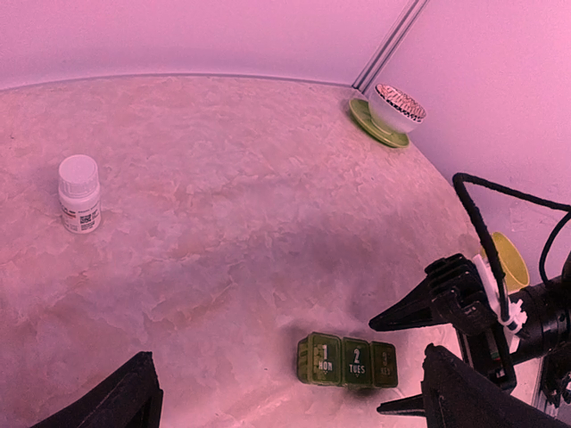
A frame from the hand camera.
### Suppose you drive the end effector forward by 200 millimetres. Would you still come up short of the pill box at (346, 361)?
No

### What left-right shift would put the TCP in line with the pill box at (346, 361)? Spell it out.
Right by forty-five millimetres

